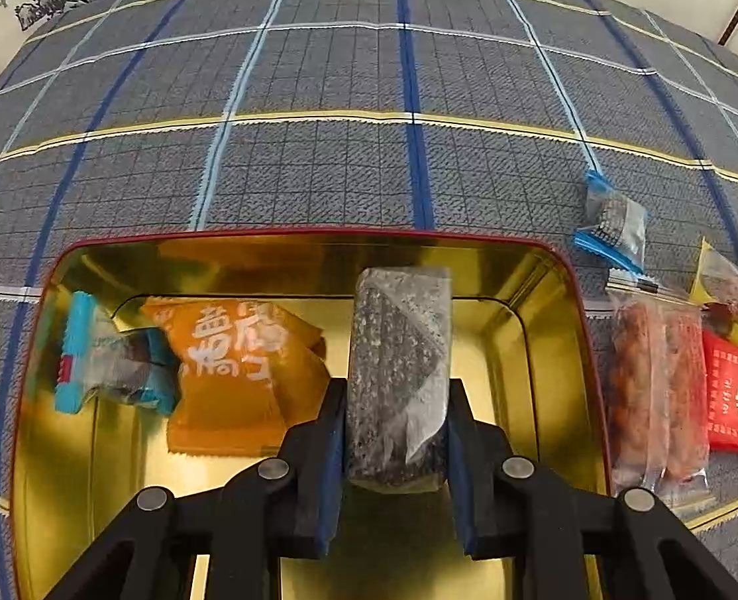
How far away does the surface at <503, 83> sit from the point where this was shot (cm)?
22.5 centimeters.
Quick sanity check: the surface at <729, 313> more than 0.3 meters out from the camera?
Nope.
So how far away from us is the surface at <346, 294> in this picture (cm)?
14.4 centimeters.
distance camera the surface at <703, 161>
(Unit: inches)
8.2 inches.
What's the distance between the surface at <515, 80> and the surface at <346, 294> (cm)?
19.3 centimeters.
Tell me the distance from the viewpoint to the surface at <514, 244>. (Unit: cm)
11.7 centimeters.
